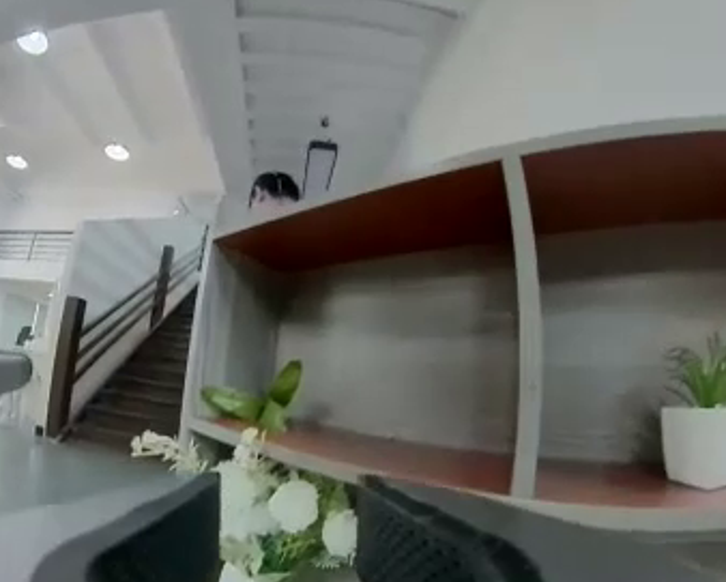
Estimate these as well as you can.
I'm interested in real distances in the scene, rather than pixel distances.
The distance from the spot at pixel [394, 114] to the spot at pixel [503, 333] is 205 cm.
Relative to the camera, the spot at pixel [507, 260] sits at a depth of 32 cm.
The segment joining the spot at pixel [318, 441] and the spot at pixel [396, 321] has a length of 15 cm.
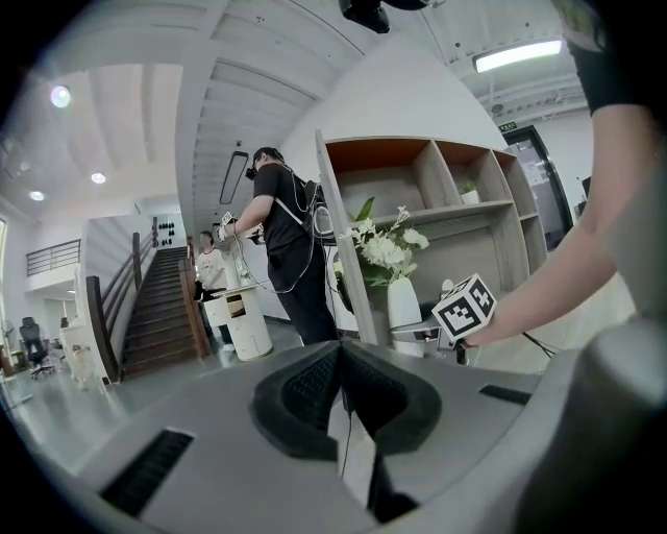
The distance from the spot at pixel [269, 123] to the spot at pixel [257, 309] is 203 cm.
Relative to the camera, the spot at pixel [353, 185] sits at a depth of 43 cm.
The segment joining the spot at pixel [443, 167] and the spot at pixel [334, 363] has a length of 49 cm.
